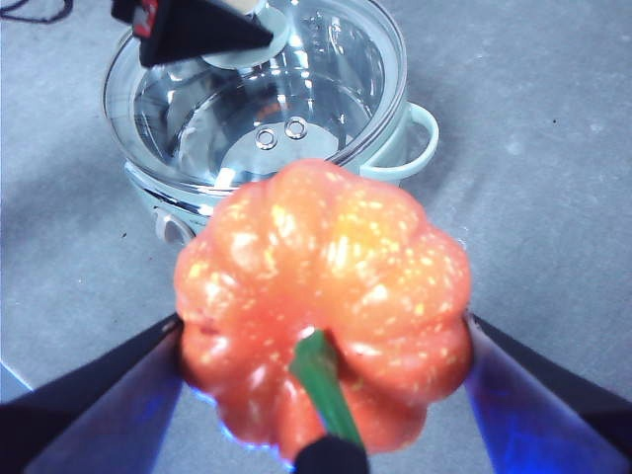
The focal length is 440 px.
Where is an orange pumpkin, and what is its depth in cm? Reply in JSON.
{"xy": [326, 286], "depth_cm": 10.4}
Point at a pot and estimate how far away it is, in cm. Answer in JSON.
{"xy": [401, 147], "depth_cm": 35.2}
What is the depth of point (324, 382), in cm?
8.7
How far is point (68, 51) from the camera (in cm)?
61.0
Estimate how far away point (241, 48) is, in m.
0.32
